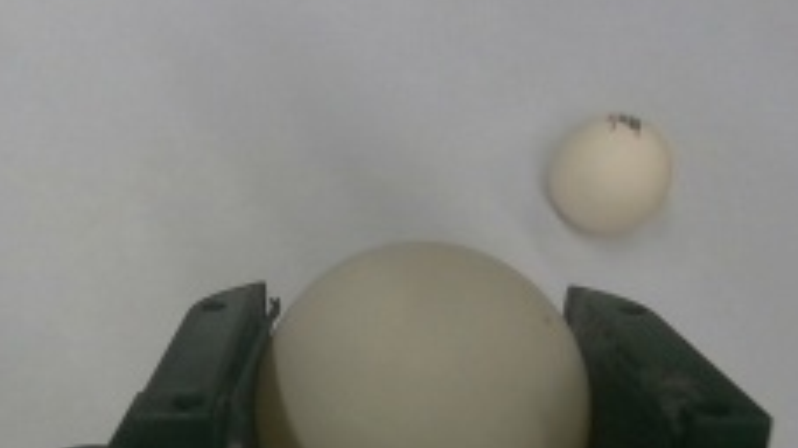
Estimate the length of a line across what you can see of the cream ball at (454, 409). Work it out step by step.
Actual size ~ 3.8 cm
Edges: (260, 409), (589, 409)
Size in the image = 589 - 260 = 329 px
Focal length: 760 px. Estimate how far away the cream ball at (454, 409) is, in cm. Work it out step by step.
Distance = focal length * actual size / size in the image = 760 * 3.8 / 329 = 8.8 cm
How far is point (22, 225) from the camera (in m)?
0.253
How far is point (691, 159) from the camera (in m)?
0.294
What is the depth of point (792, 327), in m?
0.277
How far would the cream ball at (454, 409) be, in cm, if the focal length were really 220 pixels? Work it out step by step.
Distance = focal length * actual size / size in the image = 220 * 3.8 / 329 = 2.5 cm
